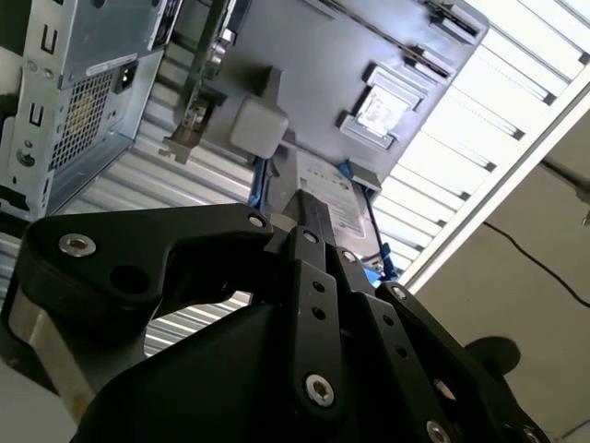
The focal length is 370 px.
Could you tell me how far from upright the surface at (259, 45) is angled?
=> 89°
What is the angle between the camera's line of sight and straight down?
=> 32°
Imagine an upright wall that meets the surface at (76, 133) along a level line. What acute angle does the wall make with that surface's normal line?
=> 90°
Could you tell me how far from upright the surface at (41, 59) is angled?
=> 89°
